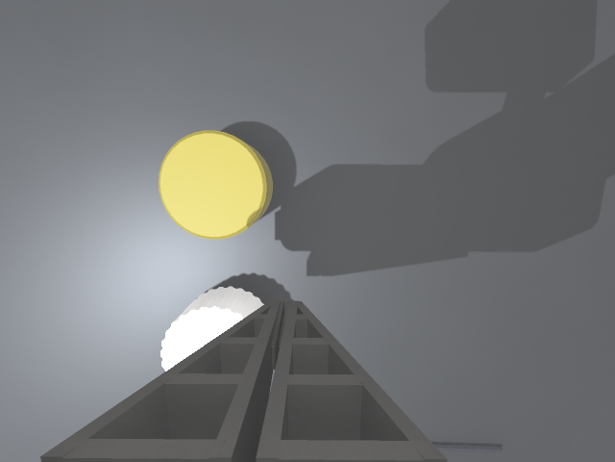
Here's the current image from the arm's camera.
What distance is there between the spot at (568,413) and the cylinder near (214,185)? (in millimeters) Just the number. 227
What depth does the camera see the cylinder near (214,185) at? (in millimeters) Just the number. 125
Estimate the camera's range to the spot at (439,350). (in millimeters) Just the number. 164
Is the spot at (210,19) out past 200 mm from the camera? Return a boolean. False
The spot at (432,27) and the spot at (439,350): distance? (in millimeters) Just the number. 161
